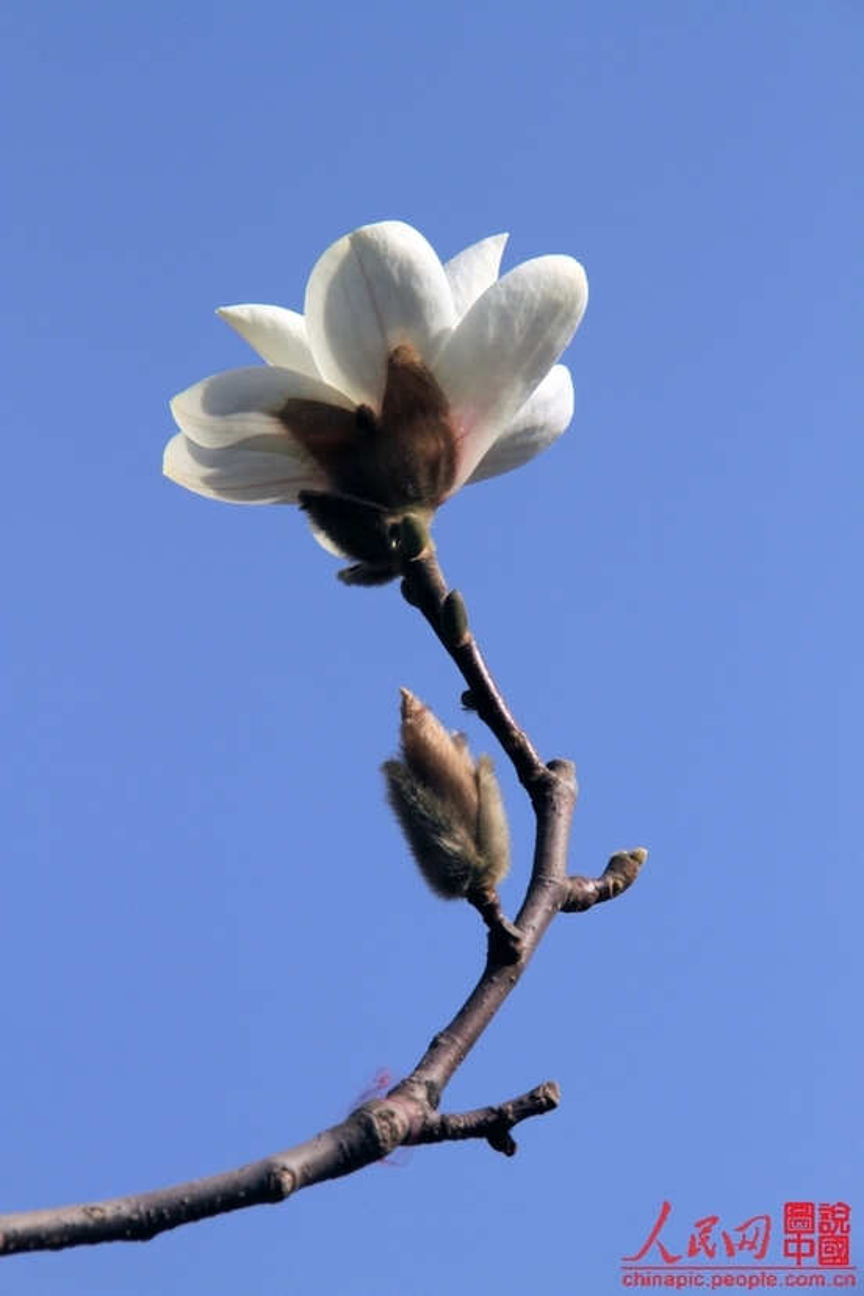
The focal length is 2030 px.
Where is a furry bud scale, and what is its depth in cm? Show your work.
Position in the image: (446, 805)
Endpoints: (404, 689), (476, 888)
Size in pixels = √((476 - 404)² + (888 - 689)²) = 212 px
Real size ≈ 4.0 cm
Depth = focal length · real size / size in pixels = 2030 · 4.0 / 212 = 38.3 cm
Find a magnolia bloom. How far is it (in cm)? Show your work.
Position in the image: (384, 387)
Endpoints: (180, 484), (584, 293)
Size in pixels = √((584 - 180)² + (484 - 293)²) = 447 px
Real size ≈ 9.3 cm
Depth = focal length · real size / size in pixels = 2030 · 9.3 / 447 = 42.2 cm
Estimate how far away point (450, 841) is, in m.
0.386
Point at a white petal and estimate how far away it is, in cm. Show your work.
Position in the image: (509, 349)
Endpoints: (457, 484), (562, 257)
Size in pixels = √((562 - 457)² + (484 - 257)²) = 250 px
Real size ≈ 5.2 cm
Depth = focal length · real size / size in pixels = 2030 · 5.2 / 250 = 42.2 cm
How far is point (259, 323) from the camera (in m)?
0.443
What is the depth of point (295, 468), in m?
0.437
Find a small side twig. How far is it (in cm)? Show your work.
Position in the image: (492, 1119)
Endpoints: (417, 1140), (559, 1101)
Size in pixels = √((559 - 417)² + (1140 - 1101)²) = 147 px
Real size ≈ 2.7 cm
Depth = focal length · real size / size in pixels = 2030 · 2.7 / 147 = 37.3 cm
